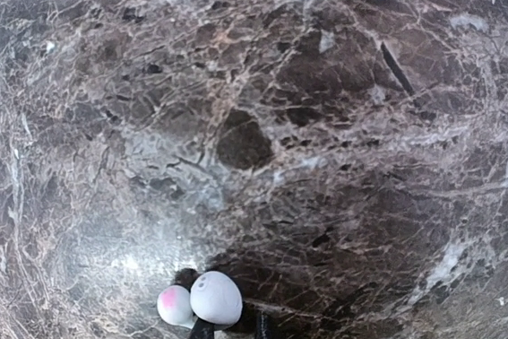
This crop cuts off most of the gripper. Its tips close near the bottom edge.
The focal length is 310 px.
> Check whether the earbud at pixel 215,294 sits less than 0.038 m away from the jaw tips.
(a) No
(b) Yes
b
